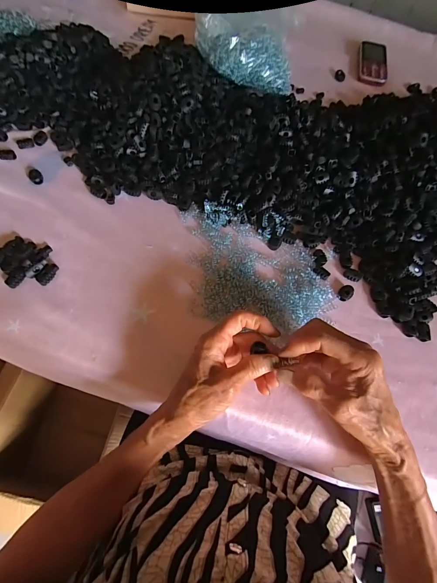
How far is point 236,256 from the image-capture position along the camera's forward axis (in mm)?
397

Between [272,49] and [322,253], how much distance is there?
1.235 ft

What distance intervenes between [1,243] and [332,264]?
1.421ft

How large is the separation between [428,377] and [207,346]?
27.1cm

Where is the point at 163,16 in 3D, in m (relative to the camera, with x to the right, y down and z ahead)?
(-0.117, -0.588, 0.642)

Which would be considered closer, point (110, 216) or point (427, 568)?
point (427, 568)

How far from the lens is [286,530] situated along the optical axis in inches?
12.31

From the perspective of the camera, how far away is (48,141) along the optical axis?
465 mm

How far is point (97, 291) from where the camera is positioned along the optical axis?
0.359 m

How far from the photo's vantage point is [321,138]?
0.453m

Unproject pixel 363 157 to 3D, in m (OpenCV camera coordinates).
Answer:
(0.214, -0.198, 0.443)

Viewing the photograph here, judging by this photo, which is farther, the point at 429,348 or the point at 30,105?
the point at 30,105

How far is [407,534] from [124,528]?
0.280 m

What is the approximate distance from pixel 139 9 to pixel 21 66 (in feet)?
1.125

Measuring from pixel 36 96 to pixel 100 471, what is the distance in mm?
540

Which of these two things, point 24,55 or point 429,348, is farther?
point 24,55

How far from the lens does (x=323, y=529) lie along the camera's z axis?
376 millimetres

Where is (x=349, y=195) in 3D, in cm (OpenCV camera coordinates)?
(18.2, -13.2, 41.4)

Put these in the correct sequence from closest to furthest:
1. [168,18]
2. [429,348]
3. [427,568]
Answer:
[427,568]
[429,348]
[168,18]

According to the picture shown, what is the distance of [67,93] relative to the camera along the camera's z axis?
47.5 centimetres

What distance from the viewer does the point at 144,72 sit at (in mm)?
452

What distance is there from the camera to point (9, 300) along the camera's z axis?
13.64 inches

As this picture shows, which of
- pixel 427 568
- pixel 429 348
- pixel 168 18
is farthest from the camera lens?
pixel 168 18
